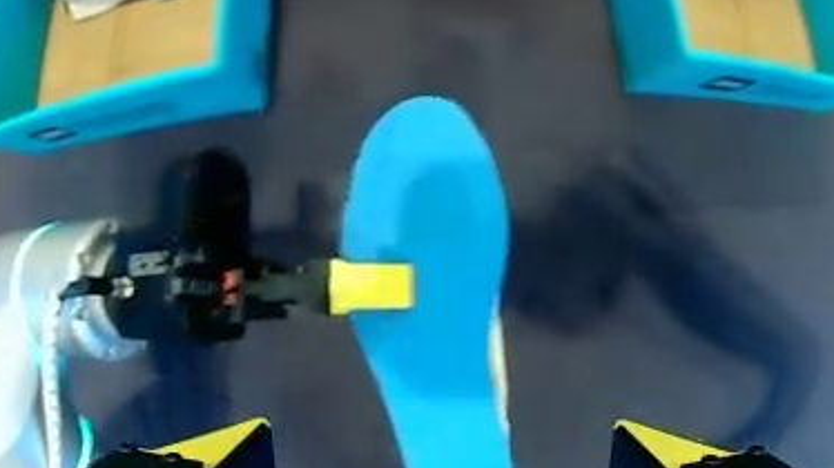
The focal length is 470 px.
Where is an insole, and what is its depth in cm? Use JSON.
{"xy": [435, 270], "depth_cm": 24.0}
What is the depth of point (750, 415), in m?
0.548
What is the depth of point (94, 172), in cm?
46.0
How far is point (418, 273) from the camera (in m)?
0.239
